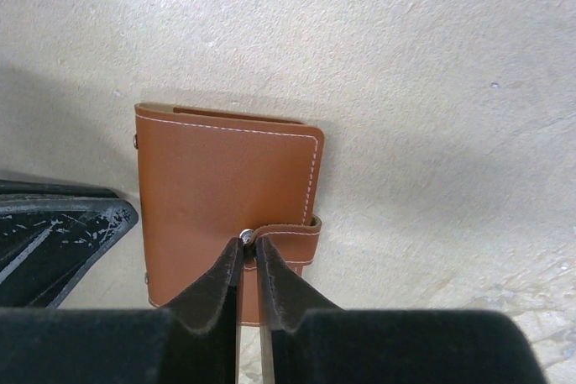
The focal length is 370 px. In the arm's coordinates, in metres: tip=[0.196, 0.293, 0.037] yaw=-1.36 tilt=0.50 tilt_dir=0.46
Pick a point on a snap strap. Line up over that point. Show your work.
Snap strap: pixel (292, 235)
Going straight down, the gripper lands at: (253, 232)
Error right in the picture ≈ 0.017 m
Error up in the picture ≈ -0.001 m
Picture right, in the arm's axes = (cos(yaw), sin(yaw)) = (cos(-1.36), sin(-1.36)) = (0.209, -0.978)
Picture up, in the arm's axes = (-sin(yaw), cos(yaw)) = (0.978, 0.209)
Move = error right · picture right + error up · picture up = 0.017 · (0.209, -0.978) + (-0.001) · (0.978, 0.209) = (0.003, -0.017) m
Target = tip + move = (0.196, 0.293) + (0.003, -0.017) = (0.199, 0.276) m
Length of the move = √(0.003² + (-0.017)²) = 0.017 m
Lined up to begin with (within 0.02 m)? 0.017 < 0.02, so yes
